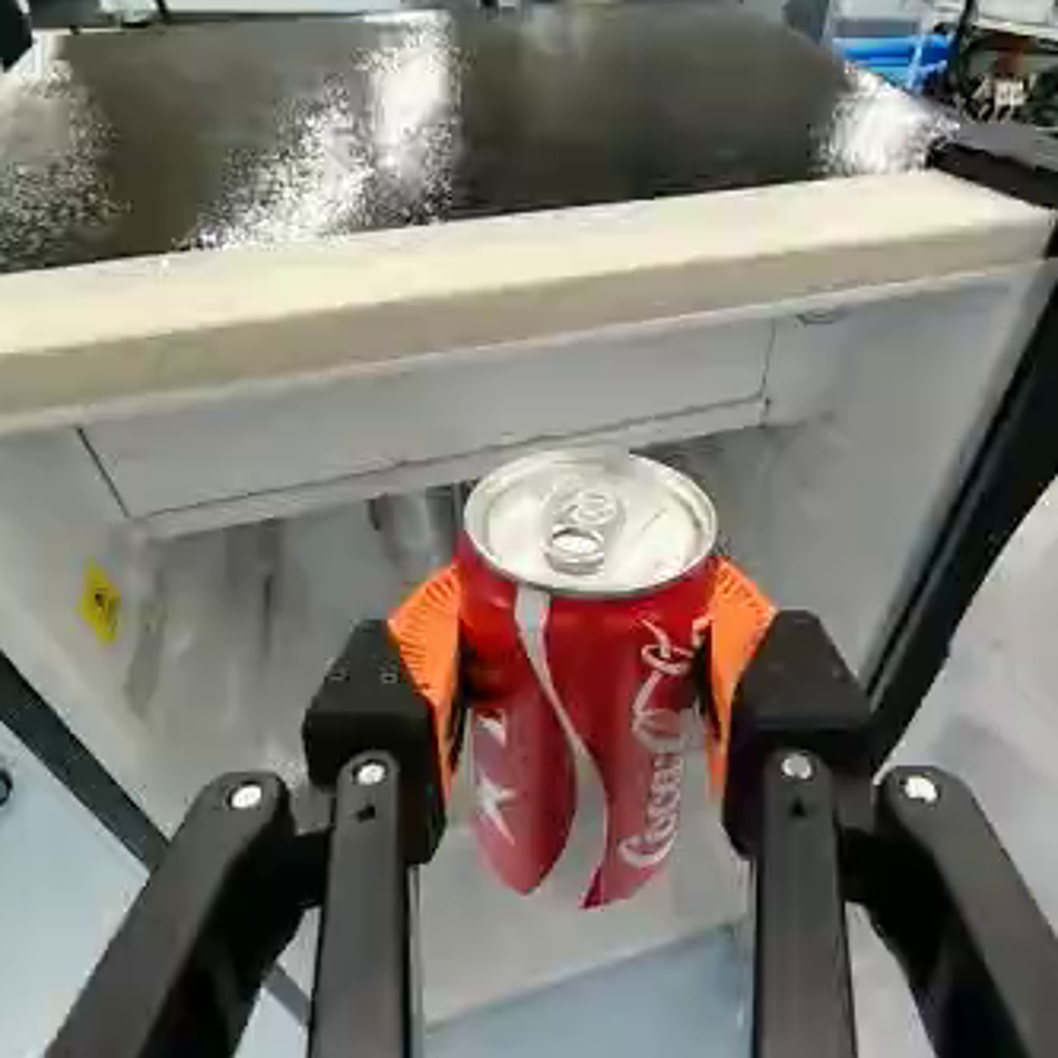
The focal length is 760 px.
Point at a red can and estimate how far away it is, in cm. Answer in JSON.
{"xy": [586, 697], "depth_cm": 15.4}
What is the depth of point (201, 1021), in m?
0.099
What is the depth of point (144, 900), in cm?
10.6
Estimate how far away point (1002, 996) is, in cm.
9.2
